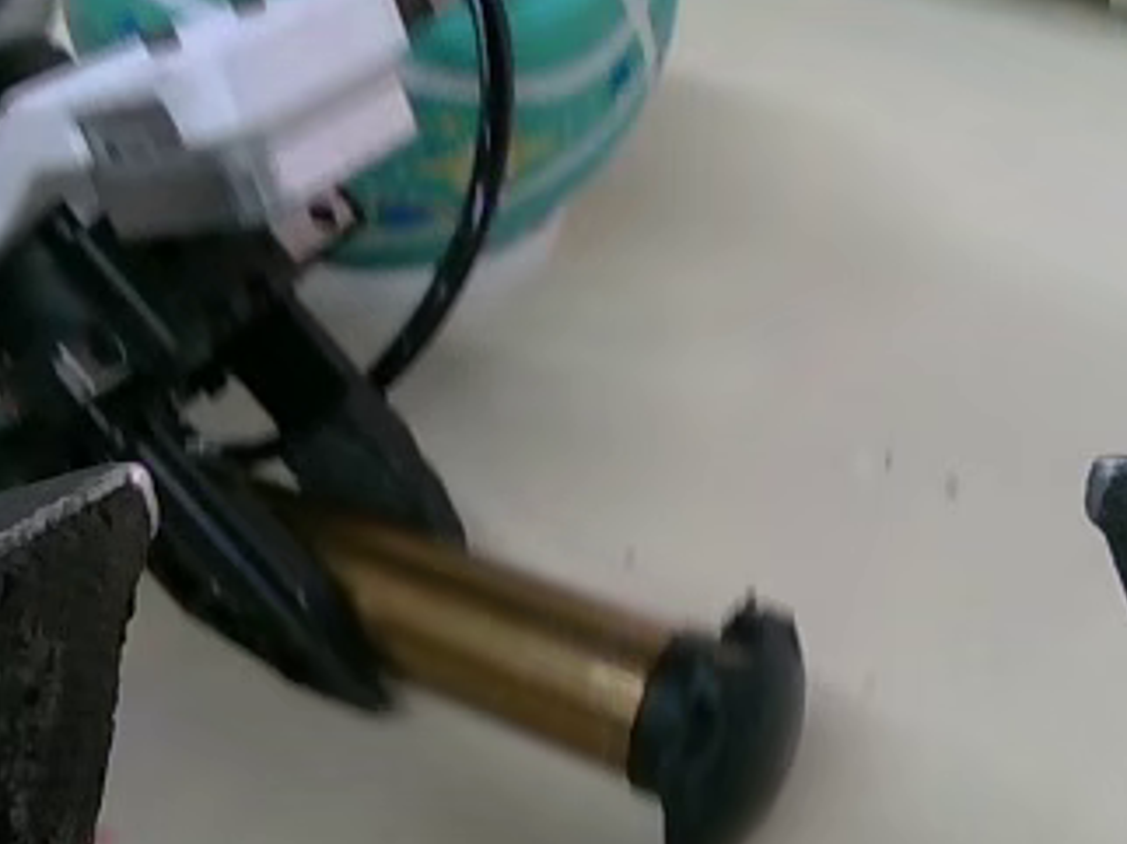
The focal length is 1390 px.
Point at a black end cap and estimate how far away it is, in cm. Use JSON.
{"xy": [719, 712], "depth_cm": 24.1}
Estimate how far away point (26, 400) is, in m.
0.243
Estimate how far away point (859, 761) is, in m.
0.263
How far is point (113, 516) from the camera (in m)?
0.093
